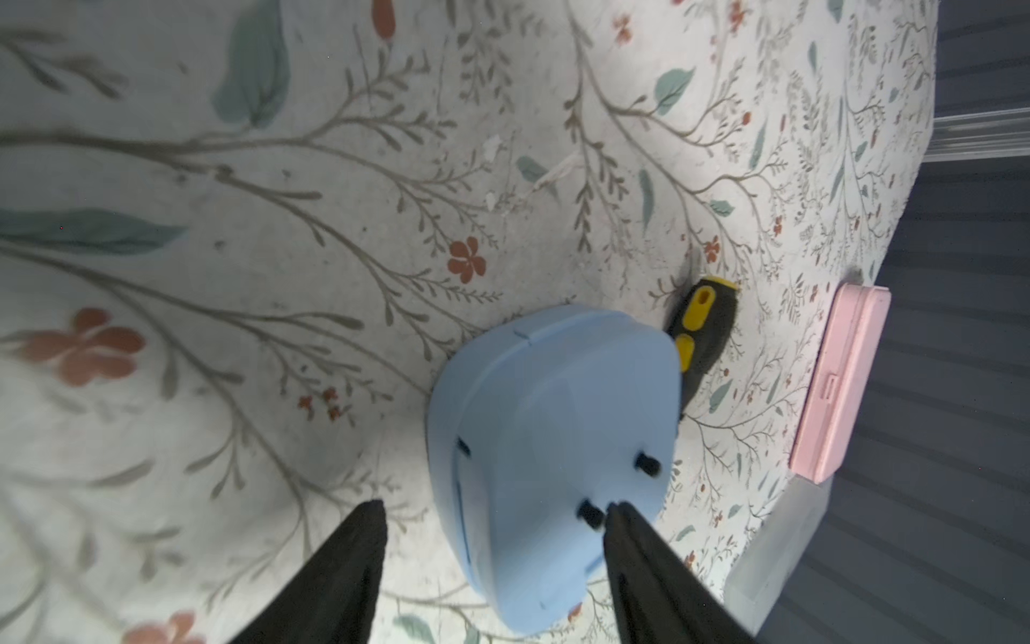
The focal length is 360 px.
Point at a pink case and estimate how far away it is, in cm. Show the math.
Location: (841, 385)
Edges: (812, 481), (866, 286)
Apparent span = sqrt((866 - 812)^2 + (481 - 286)^2) = 202 px
Actual span: about 20.0 cm
Depth = focal length * actual span / apparent span = 360 * 20.0 / 202 = 35.6 cm
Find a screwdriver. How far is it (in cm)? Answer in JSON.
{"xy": [699, 323], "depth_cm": 18.6}
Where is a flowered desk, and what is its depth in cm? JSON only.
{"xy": [223, 389], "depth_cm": 8.8}
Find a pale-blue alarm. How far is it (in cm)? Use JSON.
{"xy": [551, 424], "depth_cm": 10.1}
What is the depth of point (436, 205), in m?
0.109
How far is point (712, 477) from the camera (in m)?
0.292
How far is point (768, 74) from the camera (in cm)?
20.5
